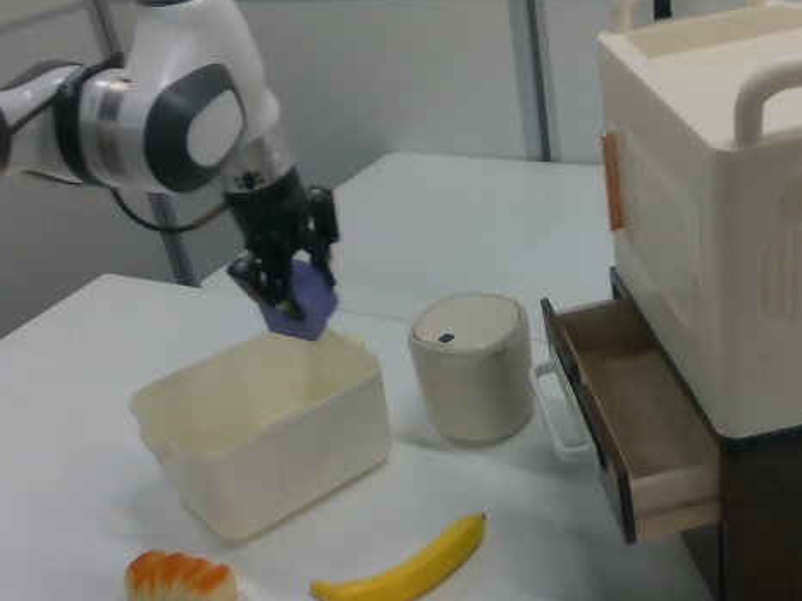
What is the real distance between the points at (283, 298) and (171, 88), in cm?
29.0
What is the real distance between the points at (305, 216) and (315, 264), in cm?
7.1
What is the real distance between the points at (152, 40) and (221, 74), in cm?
5.7
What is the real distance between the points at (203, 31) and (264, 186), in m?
0.166
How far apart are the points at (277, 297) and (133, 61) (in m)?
0.287
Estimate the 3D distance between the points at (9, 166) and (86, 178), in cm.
6.1
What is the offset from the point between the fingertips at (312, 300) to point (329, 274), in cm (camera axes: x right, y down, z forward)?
1.9, -2.7, -0.5
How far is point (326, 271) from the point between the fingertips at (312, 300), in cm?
3.5
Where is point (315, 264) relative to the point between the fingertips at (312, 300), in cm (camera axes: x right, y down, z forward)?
0.5, -3.8, -0.8
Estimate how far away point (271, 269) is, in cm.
105.1
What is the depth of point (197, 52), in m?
0.837
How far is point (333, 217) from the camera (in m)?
1.085
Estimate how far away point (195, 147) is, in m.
0.828
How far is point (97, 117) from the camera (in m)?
0.817
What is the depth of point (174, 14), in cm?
82.5
